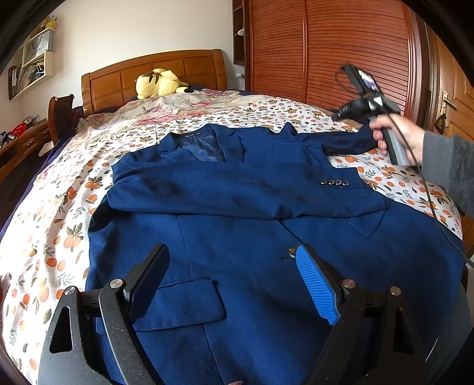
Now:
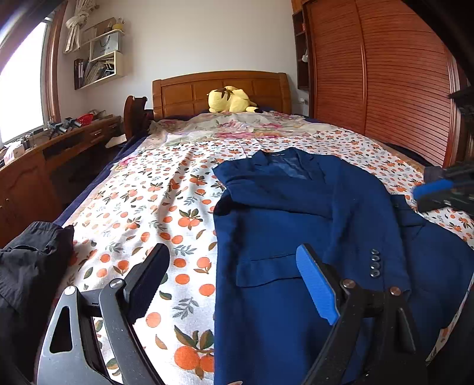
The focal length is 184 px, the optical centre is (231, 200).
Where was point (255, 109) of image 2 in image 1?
[185, 89]
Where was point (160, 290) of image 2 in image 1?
[46, 328]
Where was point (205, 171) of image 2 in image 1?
[105, 170]
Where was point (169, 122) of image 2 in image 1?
[97, 116]
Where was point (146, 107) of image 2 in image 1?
[74, 105]
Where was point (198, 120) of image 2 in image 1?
[125, 109]
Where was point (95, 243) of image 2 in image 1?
[11, 276]
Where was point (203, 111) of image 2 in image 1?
[132, 99]
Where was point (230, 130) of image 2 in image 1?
[154, 115]
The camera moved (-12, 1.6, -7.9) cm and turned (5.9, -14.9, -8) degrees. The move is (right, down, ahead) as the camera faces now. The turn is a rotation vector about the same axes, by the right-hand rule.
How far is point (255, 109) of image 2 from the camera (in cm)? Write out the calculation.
In image 1: (185, 89)
Lens distortion: too large to triangulate
Depth by eye ≈ 147.0 cm
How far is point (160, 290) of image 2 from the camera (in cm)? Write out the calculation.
In image 1: (46, 328)
Lens distortion: too large to triangulate
Depth by eye ≈ 20.0 cm
